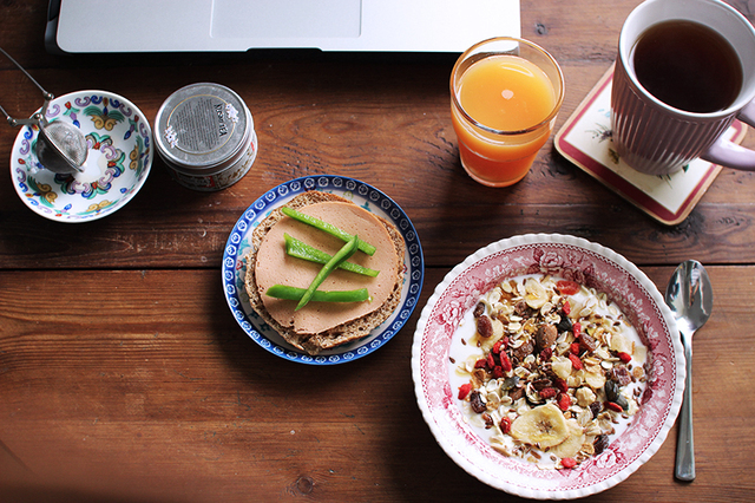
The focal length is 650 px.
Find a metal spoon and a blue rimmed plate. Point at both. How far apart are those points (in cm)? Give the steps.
Metal spoon: pixel (689, 321), depth: about 46.6 cm
Blue rimmed plate: pixel (359, 198), depth: about 49.2 cm
Offset across the image: about 25.5 cm
Depth offset = 49.2 - 46.6 = 2.6 cm
Straight-line distance = sqrt(offset across the image^2 + depth offset^2) = sqrt(25.5^2 + 2.6^2) = 25.6 cm
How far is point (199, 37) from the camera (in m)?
0.503
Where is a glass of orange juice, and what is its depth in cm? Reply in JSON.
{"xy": [504, 108], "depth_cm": 44.8}
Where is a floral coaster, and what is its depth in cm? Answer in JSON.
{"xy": [621, 175], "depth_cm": 49.2}
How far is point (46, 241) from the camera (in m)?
0.501
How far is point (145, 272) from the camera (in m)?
0.494
